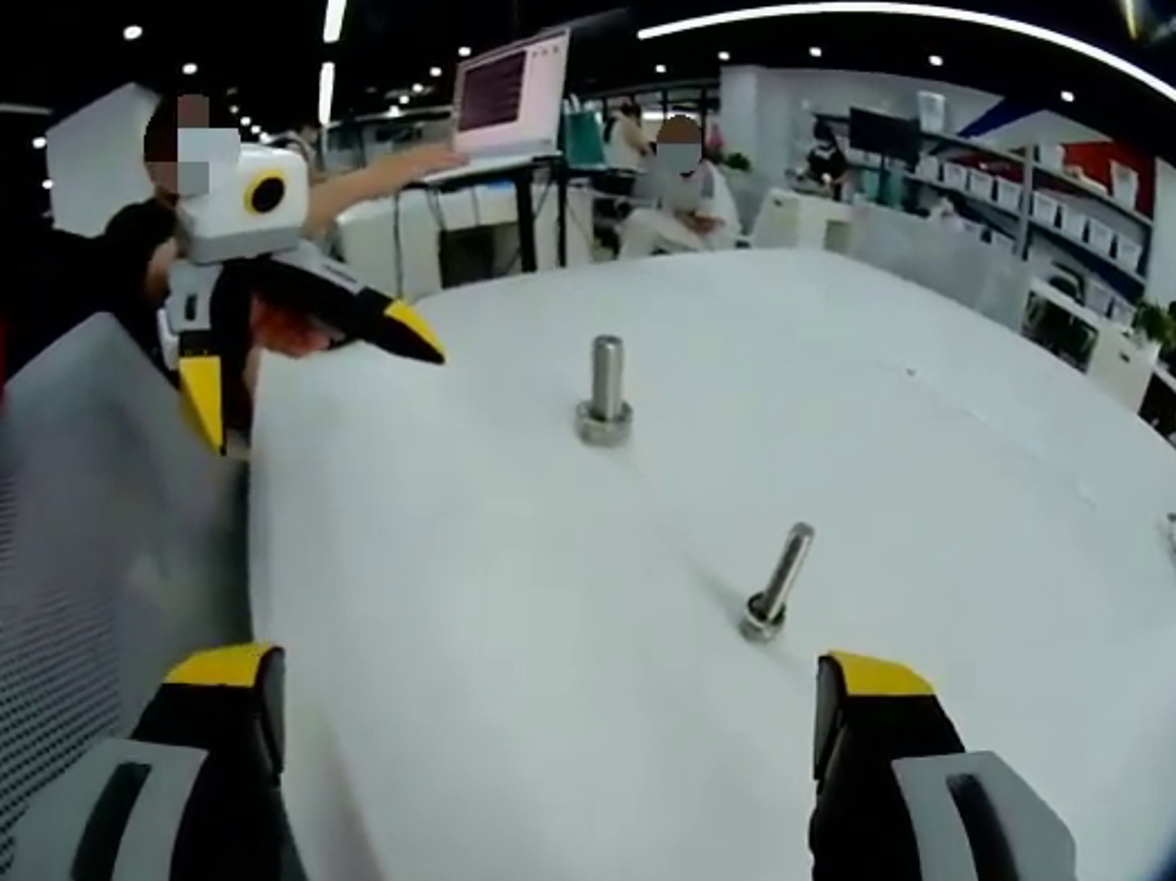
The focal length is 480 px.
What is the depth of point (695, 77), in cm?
402.7
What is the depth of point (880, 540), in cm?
21.7
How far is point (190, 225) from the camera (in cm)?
18.6
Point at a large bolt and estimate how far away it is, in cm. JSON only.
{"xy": [601, 419], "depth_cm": 30.5}
